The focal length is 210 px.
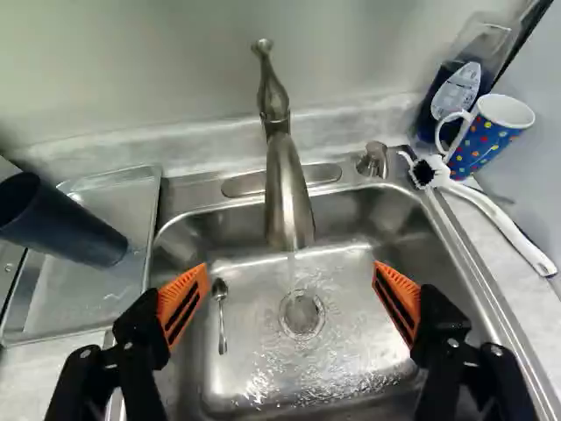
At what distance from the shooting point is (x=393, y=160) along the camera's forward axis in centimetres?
48.7

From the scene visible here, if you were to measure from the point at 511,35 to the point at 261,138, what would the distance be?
0.445 meters

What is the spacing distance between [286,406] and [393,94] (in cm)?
69.4

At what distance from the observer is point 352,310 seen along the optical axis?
0.526 meters

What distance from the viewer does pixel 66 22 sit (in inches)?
10.42

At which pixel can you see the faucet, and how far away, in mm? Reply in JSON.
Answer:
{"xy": [286, 194], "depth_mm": 194}

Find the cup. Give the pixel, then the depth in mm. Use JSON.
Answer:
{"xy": [66, 223], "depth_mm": 277}

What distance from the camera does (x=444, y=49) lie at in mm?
385

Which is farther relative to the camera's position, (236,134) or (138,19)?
(236,134)

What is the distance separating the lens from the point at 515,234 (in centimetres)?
36.4

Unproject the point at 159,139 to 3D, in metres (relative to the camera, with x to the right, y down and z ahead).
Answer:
(-0.262, -0.162, 0.419)

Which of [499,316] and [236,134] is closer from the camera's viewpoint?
[499,316]

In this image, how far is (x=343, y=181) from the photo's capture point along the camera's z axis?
459mm

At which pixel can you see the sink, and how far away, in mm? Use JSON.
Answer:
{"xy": [245, 346], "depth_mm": 491}

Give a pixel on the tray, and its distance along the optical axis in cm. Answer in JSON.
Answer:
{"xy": [71, 297], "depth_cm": 34.3}

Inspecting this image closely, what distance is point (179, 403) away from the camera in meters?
0.381

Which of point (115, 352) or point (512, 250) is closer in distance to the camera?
point (115, 352)

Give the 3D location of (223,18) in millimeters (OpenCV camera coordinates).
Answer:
(-98, -294, 299)

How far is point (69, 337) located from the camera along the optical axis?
0.320 m

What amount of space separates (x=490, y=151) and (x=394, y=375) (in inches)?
19.05

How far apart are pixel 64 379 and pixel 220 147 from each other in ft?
1.432
